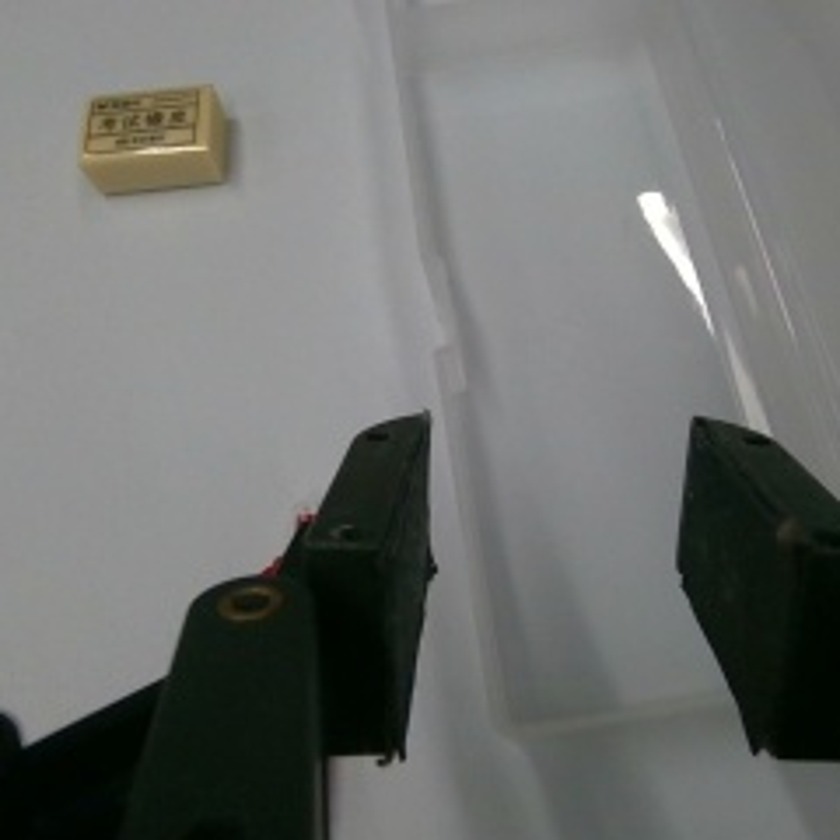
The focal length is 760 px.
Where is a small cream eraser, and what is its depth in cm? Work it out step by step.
Position in the image: (155, 131)
Edge pixels: (83, 147), (226, 132)
Apparent size = sqrt((226 - 83)^2 + (147 - 132)^2) = 144 px
Physical size ≈ 3.4 cm
Distance from the camera = focal length * physical size / apparent size = 760 * 3.4 / 144 = 17.9 cm
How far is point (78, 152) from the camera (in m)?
0.184
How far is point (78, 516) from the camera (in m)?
0.163
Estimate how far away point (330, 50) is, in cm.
21.1
